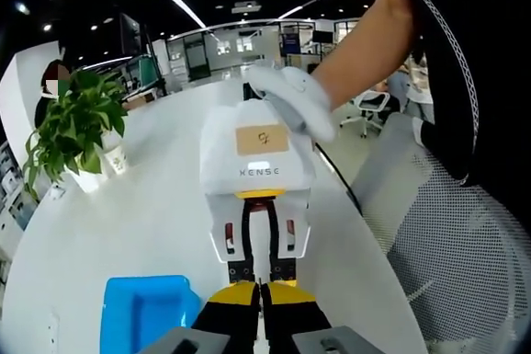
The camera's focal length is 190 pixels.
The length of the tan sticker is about 25 mm.
